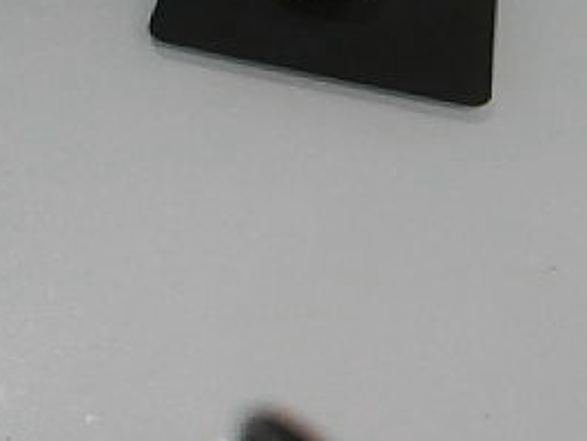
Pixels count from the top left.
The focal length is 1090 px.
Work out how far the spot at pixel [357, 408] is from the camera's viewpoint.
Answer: 39.5 cm from the camera.
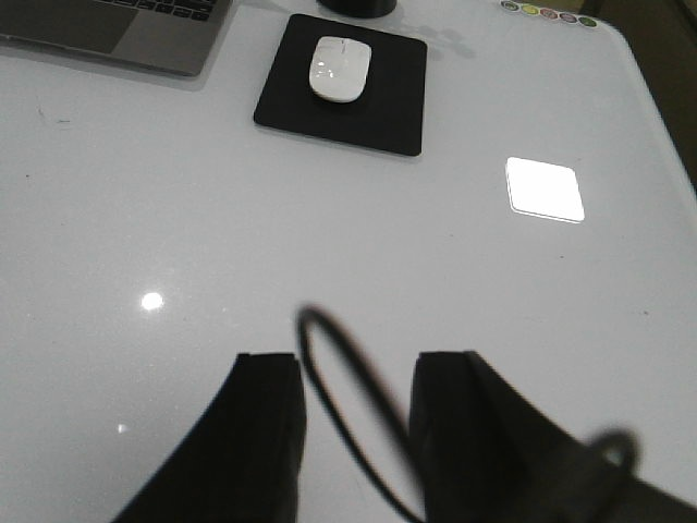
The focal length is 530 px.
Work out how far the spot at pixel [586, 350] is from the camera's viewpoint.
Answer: 40.9 cm from the camera.
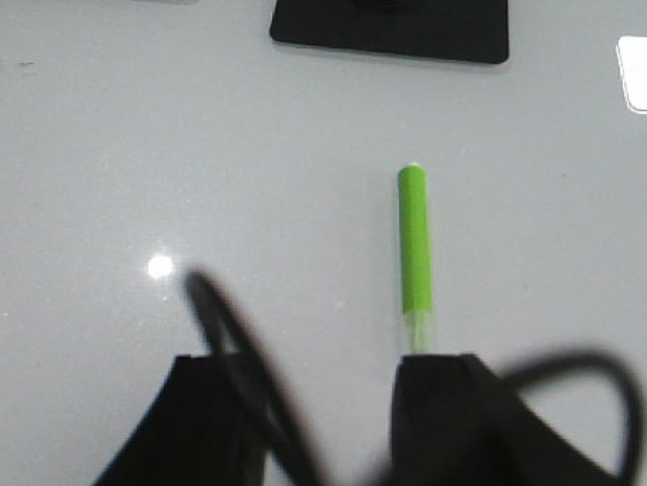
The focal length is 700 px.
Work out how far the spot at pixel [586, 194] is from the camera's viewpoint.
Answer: 41.2 cm from the camera.
